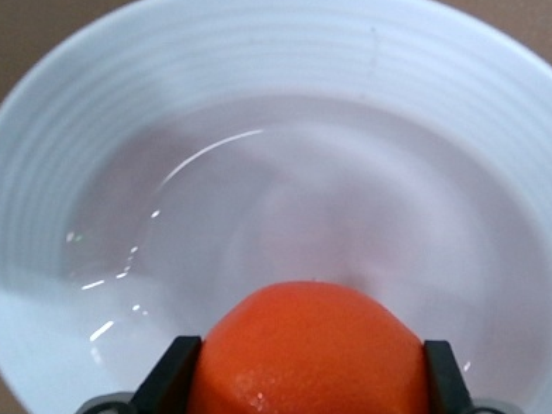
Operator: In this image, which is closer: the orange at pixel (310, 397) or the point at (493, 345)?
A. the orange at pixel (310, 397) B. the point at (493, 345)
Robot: A
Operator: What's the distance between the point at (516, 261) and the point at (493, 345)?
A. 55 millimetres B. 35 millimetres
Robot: B
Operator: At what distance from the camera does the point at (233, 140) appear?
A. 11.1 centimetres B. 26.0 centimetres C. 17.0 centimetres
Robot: C
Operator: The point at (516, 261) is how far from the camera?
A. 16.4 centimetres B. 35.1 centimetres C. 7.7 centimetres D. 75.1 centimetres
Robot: A
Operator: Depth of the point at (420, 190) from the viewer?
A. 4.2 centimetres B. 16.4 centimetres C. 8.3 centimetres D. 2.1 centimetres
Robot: B
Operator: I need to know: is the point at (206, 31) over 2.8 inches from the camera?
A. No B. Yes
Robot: B
